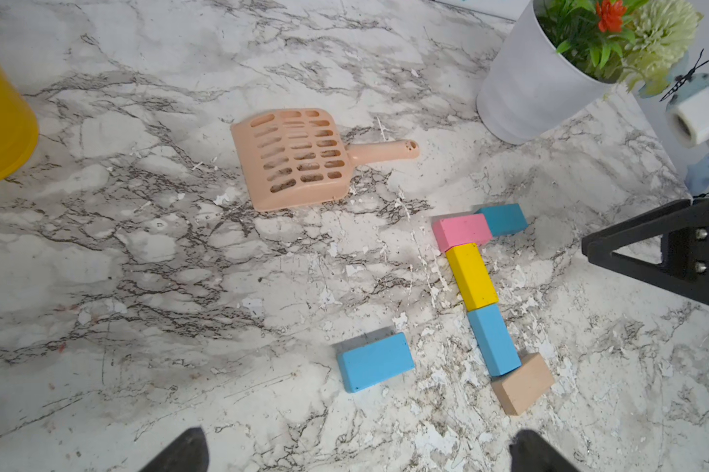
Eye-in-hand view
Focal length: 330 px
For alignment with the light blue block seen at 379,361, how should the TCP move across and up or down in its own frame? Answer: The gripper should go 1.8 centimeters right and 10.0 centimeters down.
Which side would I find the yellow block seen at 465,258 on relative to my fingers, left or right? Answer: Right, no doubt.
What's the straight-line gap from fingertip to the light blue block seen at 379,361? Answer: Something like 16.9 centimeters.
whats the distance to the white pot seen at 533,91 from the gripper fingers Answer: Estimated at 40.5 centimeters.
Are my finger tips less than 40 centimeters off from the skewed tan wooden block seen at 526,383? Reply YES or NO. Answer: YES
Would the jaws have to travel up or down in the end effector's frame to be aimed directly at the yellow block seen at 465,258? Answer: In gripper coordinates, the vertical direction toward the yellow block seen at 465,258 is down.
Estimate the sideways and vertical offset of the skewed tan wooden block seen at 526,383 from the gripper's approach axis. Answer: Move 15.4 centimeters right and 14.4 centimeters down.
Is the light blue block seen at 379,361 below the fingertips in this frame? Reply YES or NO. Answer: NO.
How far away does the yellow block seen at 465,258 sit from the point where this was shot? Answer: The depth is 32.3 centimeters.
